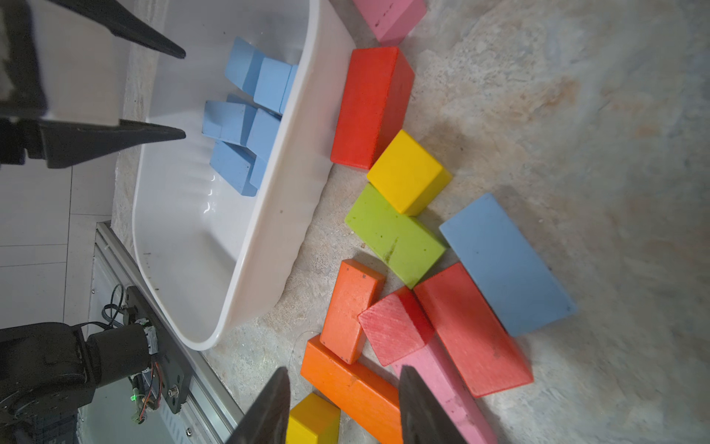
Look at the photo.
**Question:** If an outpainting tool extended the scene outward past the long matte sky-blue brick near x=528, y=299, away from the yellow cube near x=408, y=176, which border would grow, right or left?
**Answer:** Right.

**Question:** Suppose the lens faces south horizontally: is the long matte sky-blue brick near x=528, y=299 more to the west or east of the image centre?
**Answer:** West.

**Question:** Scanning the photo from top to bottom, which of the yellow cube near x=408, y=176 or the long matte sky-blue brick near x=528, y=299 would you reach first?
**Answer:** The yellow cube.

